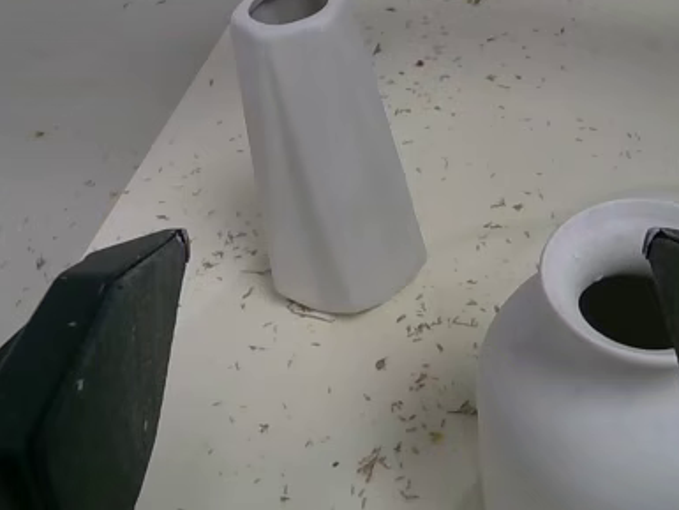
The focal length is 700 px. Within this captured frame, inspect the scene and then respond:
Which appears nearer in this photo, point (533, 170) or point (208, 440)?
point (208, 440)

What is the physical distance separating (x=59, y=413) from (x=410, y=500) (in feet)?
0.724

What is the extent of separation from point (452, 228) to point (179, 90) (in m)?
0.226

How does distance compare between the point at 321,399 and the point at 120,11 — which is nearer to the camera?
the point at 321,399

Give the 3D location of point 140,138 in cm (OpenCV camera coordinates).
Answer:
(-12.7, -7.4, 43.9)

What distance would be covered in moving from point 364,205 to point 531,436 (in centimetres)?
13.5

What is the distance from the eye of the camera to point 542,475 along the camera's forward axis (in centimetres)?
16.8

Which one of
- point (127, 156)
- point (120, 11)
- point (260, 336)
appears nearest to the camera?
point (260, 336)

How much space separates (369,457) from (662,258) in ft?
0.655

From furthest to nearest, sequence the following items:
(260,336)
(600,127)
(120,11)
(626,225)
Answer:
(120,11), (600,127), (260,336), (626,225)

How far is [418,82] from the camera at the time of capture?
16.82 inches

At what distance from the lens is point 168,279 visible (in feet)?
0.312

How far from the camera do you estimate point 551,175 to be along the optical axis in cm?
35.9

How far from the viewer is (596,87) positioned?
0.397 metres

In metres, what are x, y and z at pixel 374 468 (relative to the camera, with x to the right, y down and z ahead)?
(0.014, 0.082, 0.274)

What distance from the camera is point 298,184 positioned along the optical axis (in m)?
0.268

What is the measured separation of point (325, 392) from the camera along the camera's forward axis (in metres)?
0.300

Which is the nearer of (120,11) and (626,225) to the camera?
(626,225)

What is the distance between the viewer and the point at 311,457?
0.926 feet

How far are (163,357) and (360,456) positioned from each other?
0.656 feet

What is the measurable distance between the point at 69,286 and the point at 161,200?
1.074ft

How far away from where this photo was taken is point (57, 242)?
389mm

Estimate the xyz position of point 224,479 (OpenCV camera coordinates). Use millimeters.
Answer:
(-45, 89, 283)
